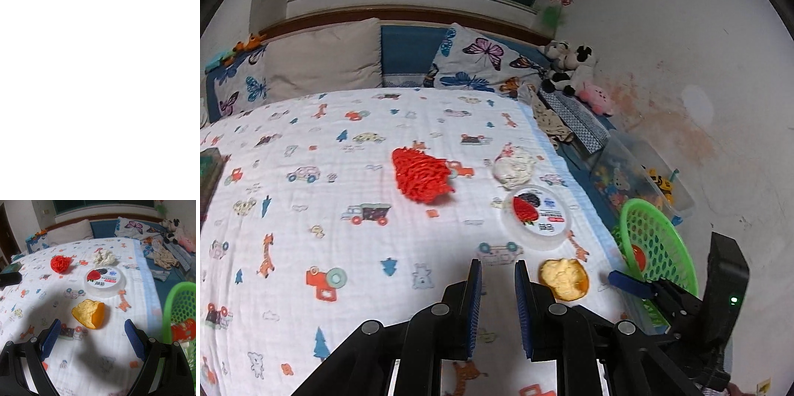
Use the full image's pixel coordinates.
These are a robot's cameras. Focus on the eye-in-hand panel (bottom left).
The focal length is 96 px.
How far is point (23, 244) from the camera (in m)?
1.363
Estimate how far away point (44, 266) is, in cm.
34.7
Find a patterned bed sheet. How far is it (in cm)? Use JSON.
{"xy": [14, 303], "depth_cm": 23.2}
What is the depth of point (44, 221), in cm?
117.9
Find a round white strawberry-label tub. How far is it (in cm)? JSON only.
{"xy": [105, 282], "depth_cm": 19.2}
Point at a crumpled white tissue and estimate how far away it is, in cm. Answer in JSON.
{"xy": [104, 257], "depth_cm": 23.4}
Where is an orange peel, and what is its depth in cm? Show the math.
Pixel: (89, 314)
Endpoints: (71, 310), (104, 316)
Size in the image = sqrt((104 - 71)**2 + (316 - 310)**2) = 34 px
Physical size ~ 5.4 cm
Depth = focal length * physical size / size in the image = 96 * 5.4 / 34 = 15.2 cm
